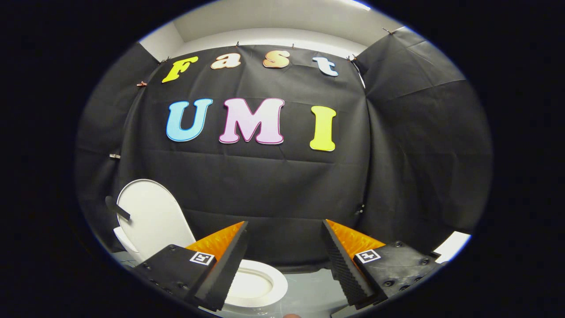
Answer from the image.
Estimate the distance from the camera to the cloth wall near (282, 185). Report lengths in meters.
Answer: 0.76
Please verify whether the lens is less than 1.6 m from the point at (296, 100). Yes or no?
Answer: Yes
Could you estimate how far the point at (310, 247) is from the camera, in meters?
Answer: 0.77
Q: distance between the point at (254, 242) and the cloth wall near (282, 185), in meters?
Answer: 0.44
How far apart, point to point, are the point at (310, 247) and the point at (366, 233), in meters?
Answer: 0.38
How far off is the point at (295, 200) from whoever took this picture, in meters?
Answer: 0.76
